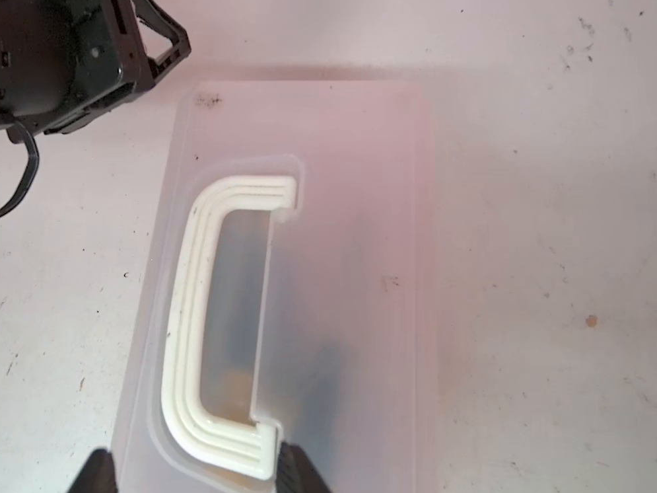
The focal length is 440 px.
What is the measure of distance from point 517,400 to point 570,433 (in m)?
0.03

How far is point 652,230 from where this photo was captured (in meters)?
0.38

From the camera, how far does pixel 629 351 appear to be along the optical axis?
1.151 feet

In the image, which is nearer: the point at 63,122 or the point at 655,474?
the point at 63,122

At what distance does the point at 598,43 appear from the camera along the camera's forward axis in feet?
1.39

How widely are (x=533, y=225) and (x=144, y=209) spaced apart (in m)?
0.29

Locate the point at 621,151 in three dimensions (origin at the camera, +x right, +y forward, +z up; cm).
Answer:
(19.7, 39.4, 6.6)

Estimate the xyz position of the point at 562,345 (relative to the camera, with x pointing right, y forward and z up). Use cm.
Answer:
(14.0, 34.9, -5.8)

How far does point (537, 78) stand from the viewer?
412mm

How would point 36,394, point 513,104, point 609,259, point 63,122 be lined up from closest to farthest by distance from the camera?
1. point 63,122
2. point 36,394
3. point 609,259
4. point 513,104

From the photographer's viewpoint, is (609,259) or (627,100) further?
(627,100)

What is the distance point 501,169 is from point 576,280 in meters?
0.09

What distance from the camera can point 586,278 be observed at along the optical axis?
1.193 feet

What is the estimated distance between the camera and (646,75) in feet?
1.36

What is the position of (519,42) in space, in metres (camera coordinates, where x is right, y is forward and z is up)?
(0.148, 0.423, 0.159)

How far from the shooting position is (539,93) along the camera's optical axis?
1.339 feet

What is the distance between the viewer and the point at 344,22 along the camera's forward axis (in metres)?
0.43

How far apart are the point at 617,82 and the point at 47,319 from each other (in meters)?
0.48

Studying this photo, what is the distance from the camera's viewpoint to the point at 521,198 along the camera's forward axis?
0.38 meters

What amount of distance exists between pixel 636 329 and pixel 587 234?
0.199ft

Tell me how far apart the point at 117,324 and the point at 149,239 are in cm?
7.1

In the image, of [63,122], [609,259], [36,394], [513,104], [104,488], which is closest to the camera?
[104,488]

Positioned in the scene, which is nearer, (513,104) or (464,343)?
(464,343)
